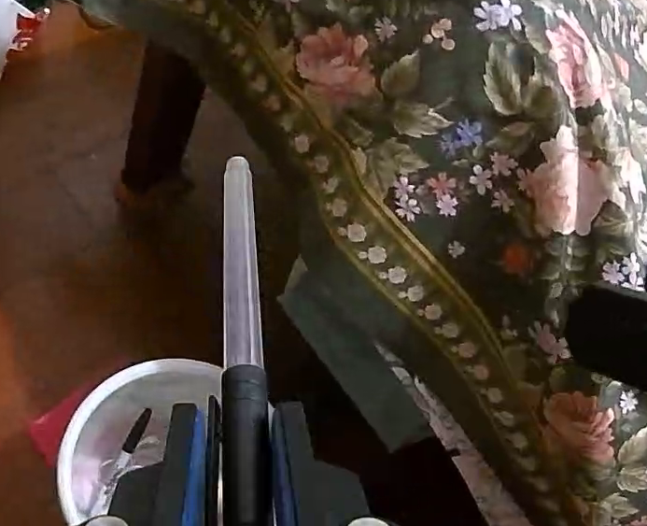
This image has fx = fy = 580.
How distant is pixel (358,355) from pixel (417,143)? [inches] ~15.4 inches
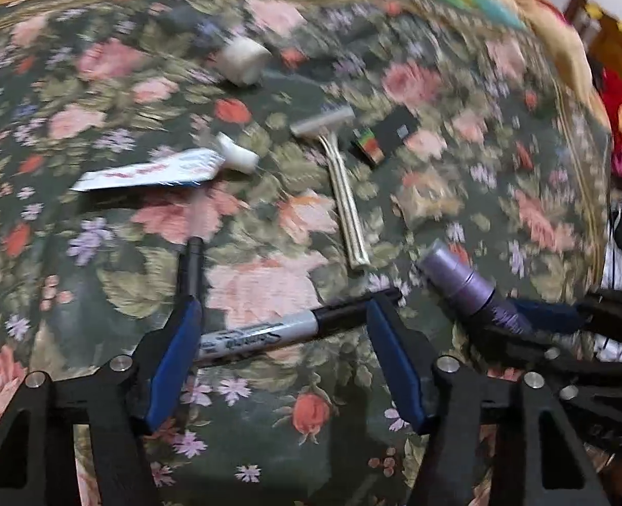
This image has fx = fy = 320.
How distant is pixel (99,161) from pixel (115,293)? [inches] ~3.6 inches
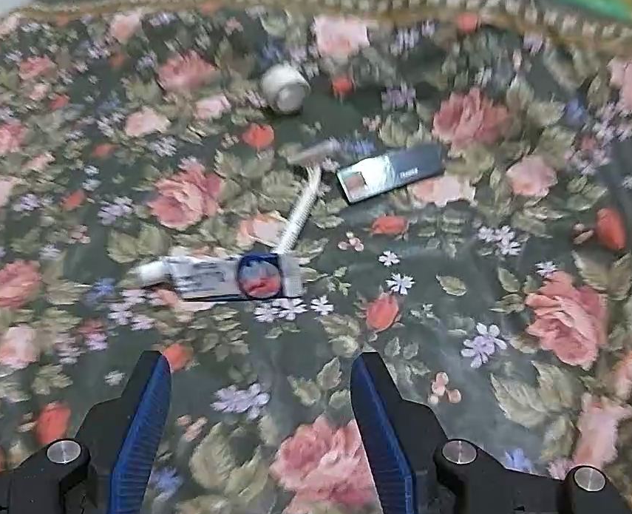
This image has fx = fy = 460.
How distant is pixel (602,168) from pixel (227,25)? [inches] ~14.2 inches
